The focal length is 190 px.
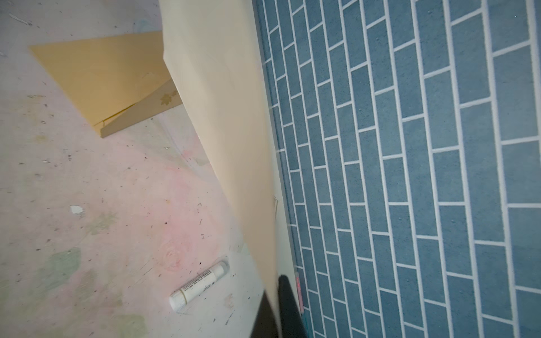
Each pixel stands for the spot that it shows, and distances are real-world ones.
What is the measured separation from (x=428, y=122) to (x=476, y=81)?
0.259 feet

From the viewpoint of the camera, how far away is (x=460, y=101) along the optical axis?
317 mm

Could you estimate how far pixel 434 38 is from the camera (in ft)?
1.079

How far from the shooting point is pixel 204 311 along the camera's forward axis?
35.0cm

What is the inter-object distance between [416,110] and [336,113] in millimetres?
154

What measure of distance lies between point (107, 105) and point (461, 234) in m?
0.602

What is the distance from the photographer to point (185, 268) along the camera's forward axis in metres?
0.333

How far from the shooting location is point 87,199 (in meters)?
0.248

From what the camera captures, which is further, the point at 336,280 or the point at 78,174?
the point at 336,280

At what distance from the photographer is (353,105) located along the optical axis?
425 millimetres

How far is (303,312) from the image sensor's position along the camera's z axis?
1.942 ft

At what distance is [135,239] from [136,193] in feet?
0.212

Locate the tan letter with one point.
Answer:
[223,117]

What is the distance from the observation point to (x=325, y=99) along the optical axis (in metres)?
0.466

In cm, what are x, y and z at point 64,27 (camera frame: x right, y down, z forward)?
(-27.1, -18.1, 24.6)

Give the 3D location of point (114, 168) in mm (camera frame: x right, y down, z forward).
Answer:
(-229, -12, 271)

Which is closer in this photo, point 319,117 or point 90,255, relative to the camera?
point 90,255

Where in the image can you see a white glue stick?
(199, 285)

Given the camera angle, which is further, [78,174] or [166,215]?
[166,215]
